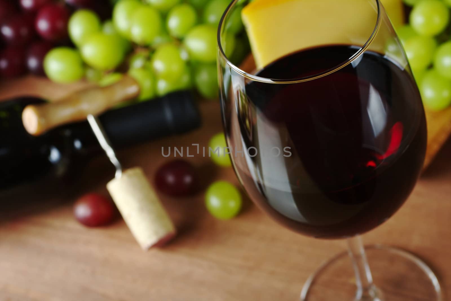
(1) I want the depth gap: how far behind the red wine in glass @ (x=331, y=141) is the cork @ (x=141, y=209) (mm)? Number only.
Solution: 93
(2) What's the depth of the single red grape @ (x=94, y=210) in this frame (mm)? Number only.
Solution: 402
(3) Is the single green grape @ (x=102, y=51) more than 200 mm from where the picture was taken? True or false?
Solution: True
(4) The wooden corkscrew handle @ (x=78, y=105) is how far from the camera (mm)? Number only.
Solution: 405
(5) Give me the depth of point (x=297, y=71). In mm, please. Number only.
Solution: 314
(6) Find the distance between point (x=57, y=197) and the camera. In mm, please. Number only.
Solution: 420
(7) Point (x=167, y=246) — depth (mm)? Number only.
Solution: 393
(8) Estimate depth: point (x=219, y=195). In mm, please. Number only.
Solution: 387
